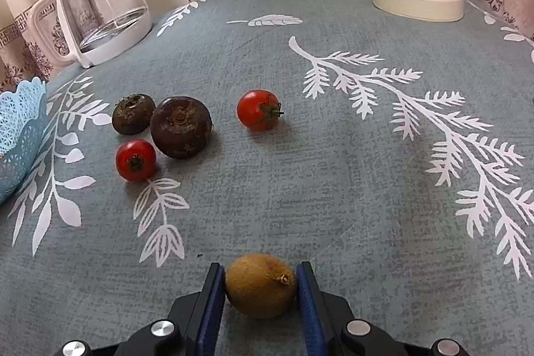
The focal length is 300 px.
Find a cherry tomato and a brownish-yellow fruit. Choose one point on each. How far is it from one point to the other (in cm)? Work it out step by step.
Cherry tomato: at (258, 109), depth ≈ 18.1 cm
Brownish-yellow fruit: at (258, 283), depth ≈ 10.7 cm
Offset in the image plane ≈ 8.5 cm
Depth offset = 18.1 − 10.7 = 7.4 cm
Distance = √(offset in the image plane² + depth offset²) = √(8.5² + 7.4²) = 11.3 cm
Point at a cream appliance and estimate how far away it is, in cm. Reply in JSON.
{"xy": [104, 16], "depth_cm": 41.2}
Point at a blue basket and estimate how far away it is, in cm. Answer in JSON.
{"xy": [7, 122], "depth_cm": 30.0}
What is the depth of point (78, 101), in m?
0.321
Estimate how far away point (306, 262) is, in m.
0.119
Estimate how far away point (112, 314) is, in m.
0.134
